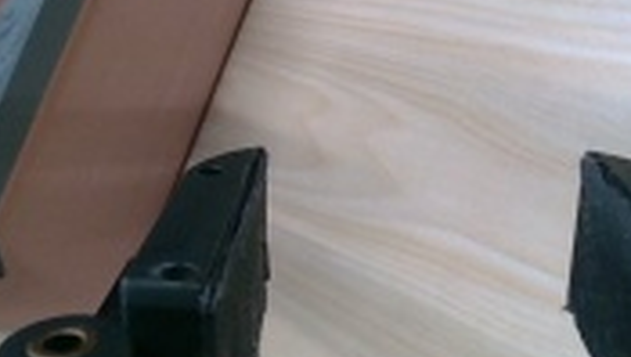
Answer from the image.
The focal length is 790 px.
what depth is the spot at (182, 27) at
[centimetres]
33.6
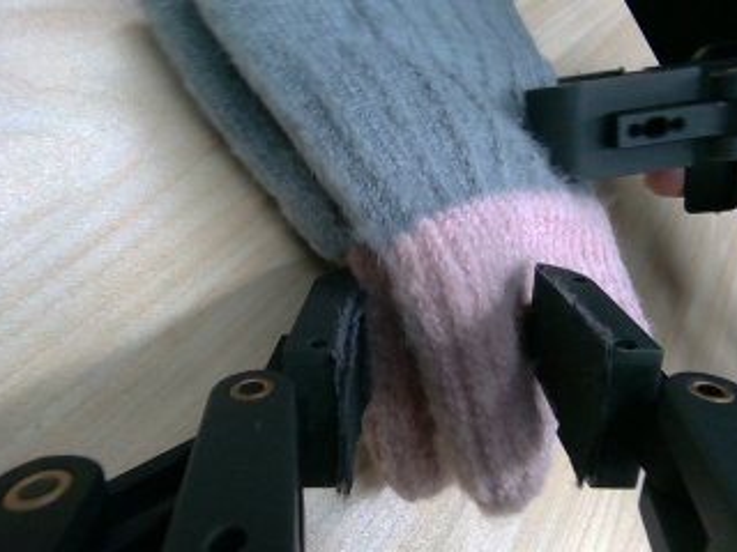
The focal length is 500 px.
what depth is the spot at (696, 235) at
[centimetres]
23.7
